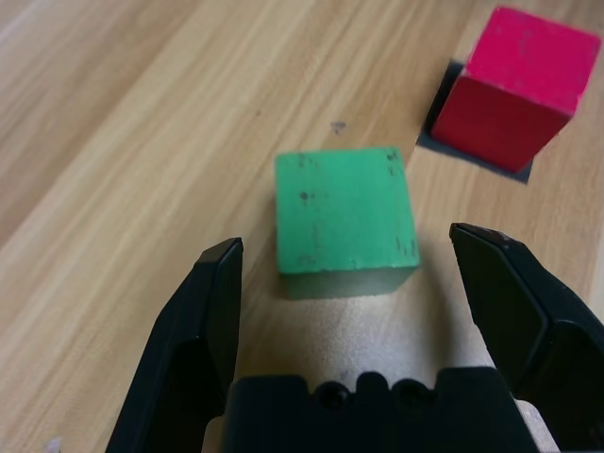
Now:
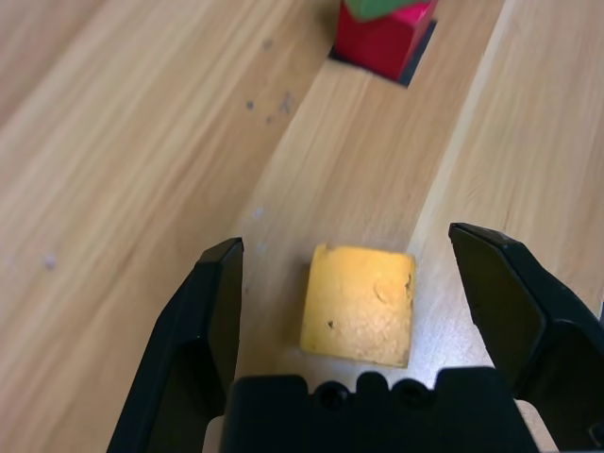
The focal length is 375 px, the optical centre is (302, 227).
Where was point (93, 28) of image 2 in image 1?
[127, 112]
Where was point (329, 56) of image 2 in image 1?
[418, 143]
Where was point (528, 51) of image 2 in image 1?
out of view
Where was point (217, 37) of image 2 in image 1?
[278, 119]
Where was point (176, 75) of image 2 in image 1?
[227, 170]
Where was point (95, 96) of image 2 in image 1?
[126, 199]
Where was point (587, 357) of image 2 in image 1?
on the gripper
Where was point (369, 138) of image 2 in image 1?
hidden
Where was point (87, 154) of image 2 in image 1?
[113, 279]
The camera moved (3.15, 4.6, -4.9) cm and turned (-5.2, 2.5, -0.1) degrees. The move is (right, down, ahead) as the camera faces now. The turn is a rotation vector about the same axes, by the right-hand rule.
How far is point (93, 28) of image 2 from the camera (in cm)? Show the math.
In image 1: (127, 112)
Lens distortion: small
Corrected for the turn = (127, 112) rotated by (5.2, -2.5, 0.1) degrees = (101, 70)
Disparity in y = 70 - 28 = 42 px
Pixels from centre = 70 - 227 = -157 px
Depth = (focal length · move down - pixels from centre · move ahead) / disparity = (375 · 4.6 - (-157) · (-4.9)) / 42 = (1725 - 769.3) / 42 = 955.7 / 42 = 22.8 cm
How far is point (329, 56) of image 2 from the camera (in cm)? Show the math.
In image 1: (418, 143)
Lens distortion: small
Corrected for the turn = (418, 143) rotated by (5.2, -2.5, 0.1) degrees = (403, 108)
Disparity in x = 403 - 329 = 74 px
Pixels from centre = 403 - 302 = 101 px
Depth = (focal length · move right - pixels from centre · move ahead) / disparity = (375 · 3.15 - 101 · (-4.9)) / 74 = (1181.25 - (-494.9)) / 74 = 1676.15 / 74 = 22.7 cm
